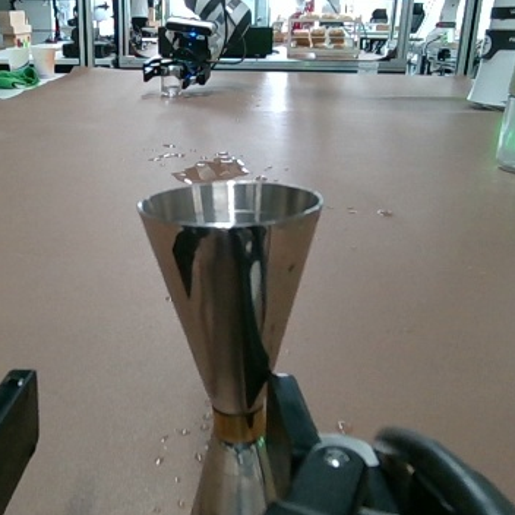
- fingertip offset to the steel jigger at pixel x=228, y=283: right: 0.02 meters; up: 0.05 meters; back: 0.03 meters
